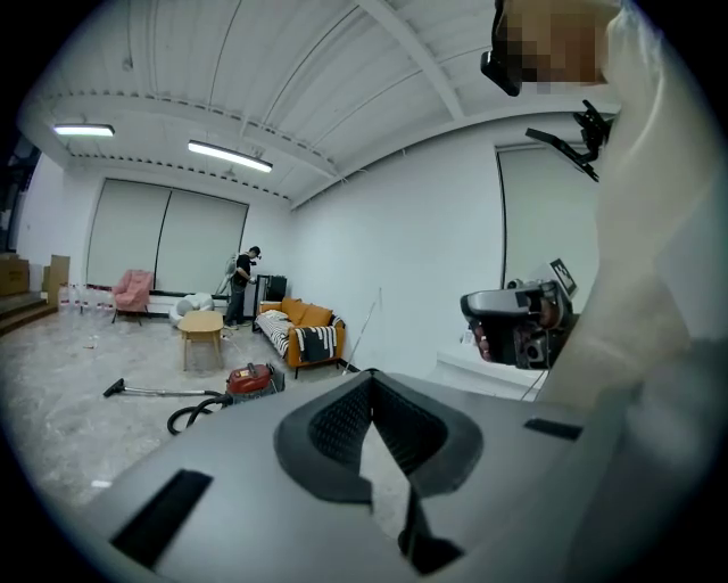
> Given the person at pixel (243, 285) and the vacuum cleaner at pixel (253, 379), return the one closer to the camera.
The vacuum cleaner
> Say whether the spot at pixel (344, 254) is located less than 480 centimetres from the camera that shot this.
Yes
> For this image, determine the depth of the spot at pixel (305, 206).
338 centimetres
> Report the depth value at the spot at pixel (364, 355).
191 centimetres
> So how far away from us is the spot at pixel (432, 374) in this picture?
137 centimetres
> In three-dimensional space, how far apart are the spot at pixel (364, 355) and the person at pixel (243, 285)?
260 centimetres
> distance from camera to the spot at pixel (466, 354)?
120 centimetres
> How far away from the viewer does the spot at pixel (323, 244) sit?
271 centimetres
